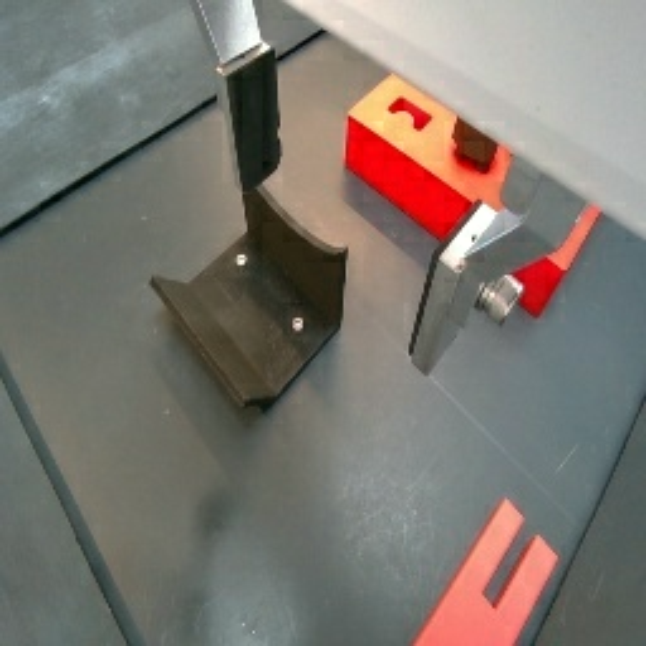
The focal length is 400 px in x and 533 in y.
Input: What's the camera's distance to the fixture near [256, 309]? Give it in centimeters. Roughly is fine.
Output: 34 cm
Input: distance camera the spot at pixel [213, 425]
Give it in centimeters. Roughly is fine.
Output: 31 cm
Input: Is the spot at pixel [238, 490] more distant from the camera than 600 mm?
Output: no
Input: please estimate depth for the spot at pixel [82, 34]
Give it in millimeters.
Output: 415 mm
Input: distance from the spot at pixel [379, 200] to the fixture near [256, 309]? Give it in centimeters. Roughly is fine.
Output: 17 cm
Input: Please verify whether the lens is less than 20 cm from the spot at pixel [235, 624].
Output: no
